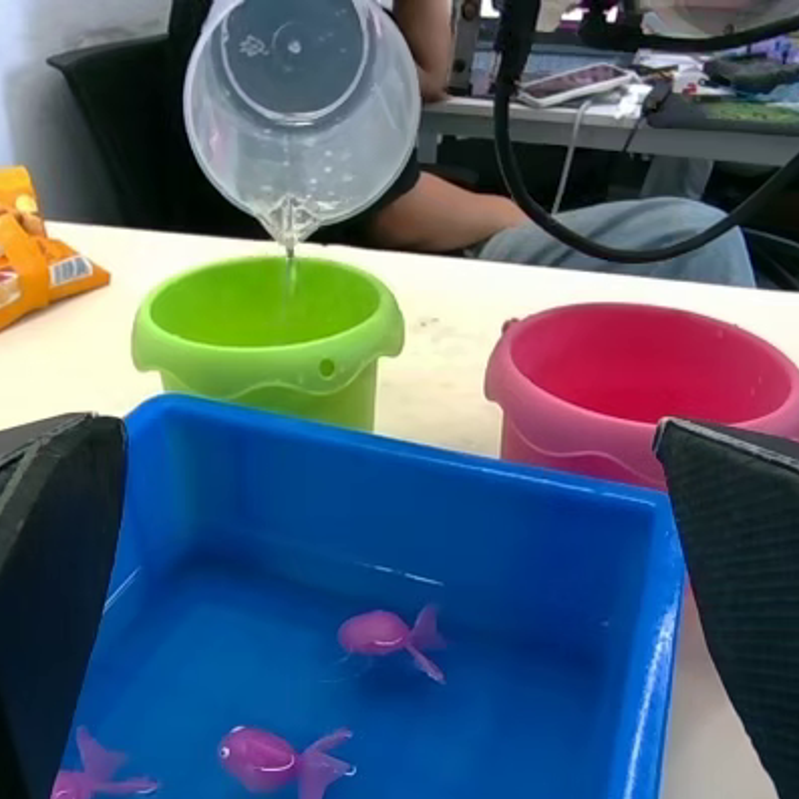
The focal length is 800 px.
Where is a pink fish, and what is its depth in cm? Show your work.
Location: (258, 755)
Edge pixels: (229, 774), (340, 777)
Apparent span = √((340 − 229)² + (777 − 774)²) = 111 px
Real span ≈ 3.4 cm
Distance = focal length × real span / apparent span = 800 × 3.4 / 111 = 24.5 cm
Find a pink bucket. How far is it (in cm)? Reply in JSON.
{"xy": [584, 381], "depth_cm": 37.4}
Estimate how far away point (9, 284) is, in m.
0.579
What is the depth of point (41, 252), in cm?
60.5
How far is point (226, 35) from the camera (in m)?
0.354
